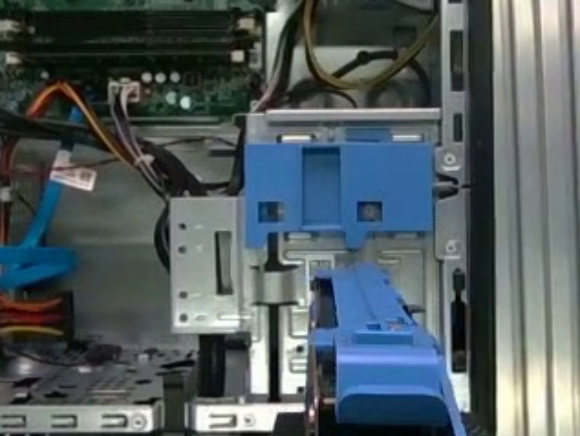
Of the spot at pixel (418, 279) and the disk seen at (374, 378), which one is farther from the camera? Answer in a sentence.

Of the disk seen at (374, 378) and the spot at pixel (418, 279), the one with the larger depth is the spot at pixel (418, 279).

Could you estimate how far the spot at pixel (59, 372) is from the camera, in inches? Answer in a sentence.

From the viewpoint of this photo, the spot at pixel (59, 372) is 17 in away.

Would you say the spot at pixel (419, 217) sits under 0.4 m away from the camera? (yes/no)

yes

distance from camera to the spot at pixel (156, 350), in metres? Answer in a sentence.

Seen from the camera, the spot at pixel (156, 350) lies at a depth of 0.47 m.

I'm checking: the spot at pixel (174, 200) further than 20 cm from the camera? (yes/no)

yes

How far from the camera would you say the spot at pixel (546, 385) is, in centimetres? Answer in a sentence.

Measured from the camera, the spot at pixel (546, 385) is 49 cm away.

